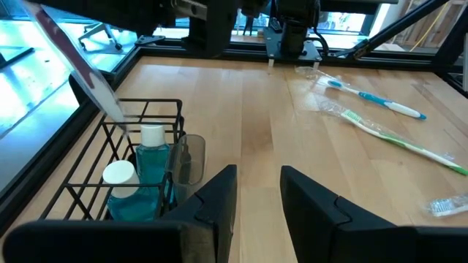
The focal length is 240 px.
> The white cap at (153, 134) — how wide is it in reality?
0.022 metres
> What's the straight distance from the white cap at (153, 134) over to the blue toothbrush at (335, 84)?
0.402 metres
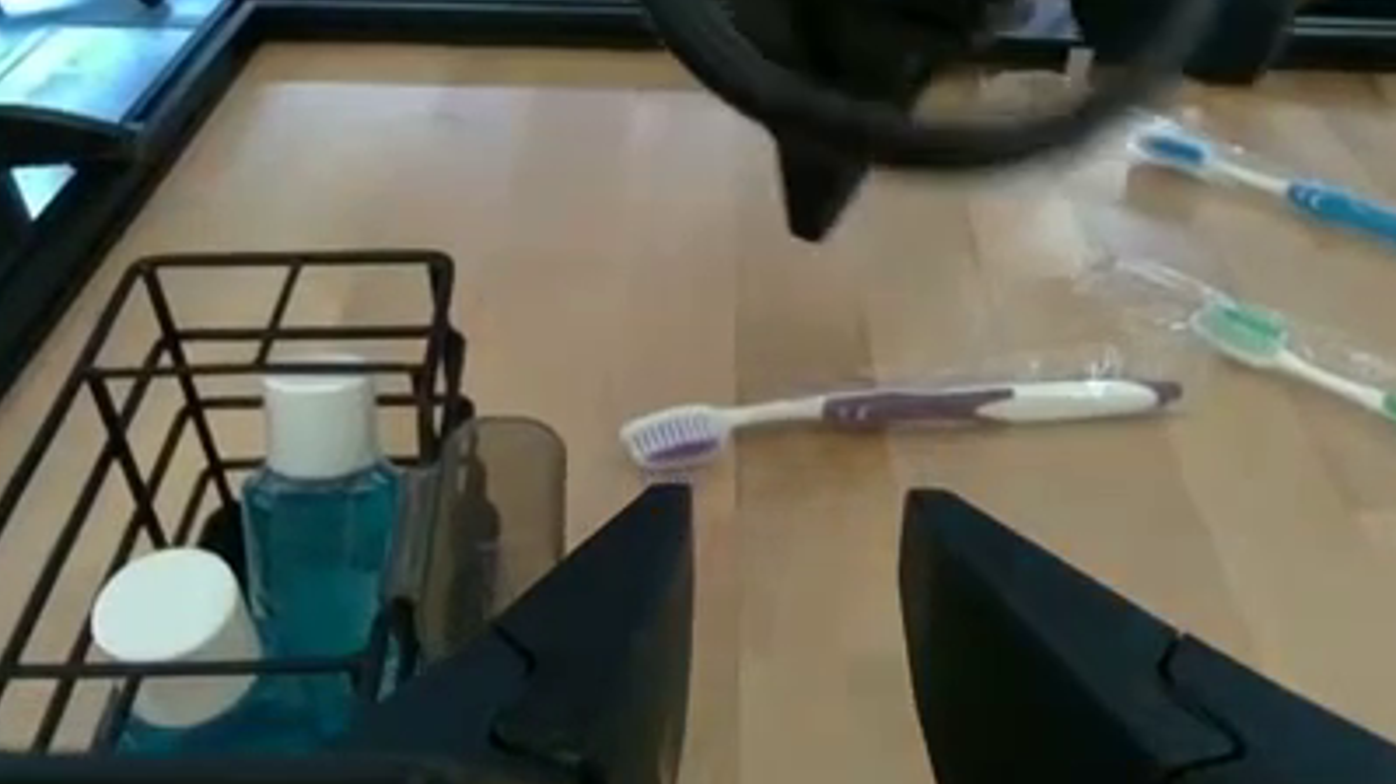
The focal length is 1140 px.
> What's the straight distance from the blue toothbrush at (1163, 145) over to the white cap at (316, 400)?
0.405 metres
